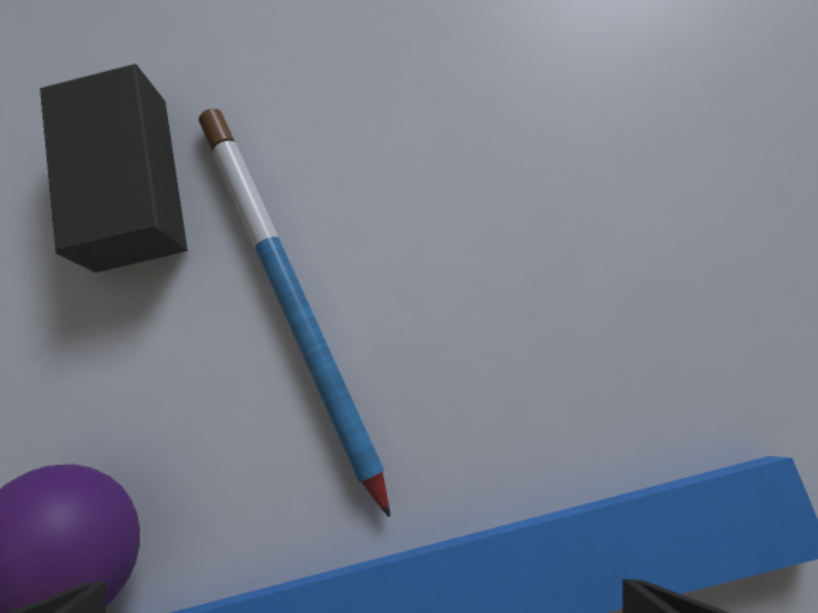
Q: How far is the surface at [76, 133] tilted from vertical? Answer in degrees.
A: About 90°
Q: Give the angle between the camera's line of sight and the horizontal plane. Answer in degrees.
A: About 78°
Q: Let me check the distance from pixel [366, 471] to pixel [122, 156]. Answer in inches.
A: About 4.4 in
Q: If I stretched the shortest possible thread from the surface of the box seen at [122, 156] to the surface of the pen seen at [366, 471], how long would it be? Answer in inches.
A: About 0.4 in
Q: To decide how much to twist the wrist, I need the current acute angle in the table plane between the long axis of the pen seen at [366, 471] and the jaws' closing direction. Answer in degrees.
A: About 65°
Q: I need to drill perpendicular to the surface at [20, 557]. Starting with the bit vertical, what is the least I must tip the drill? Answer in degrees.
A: About 10°
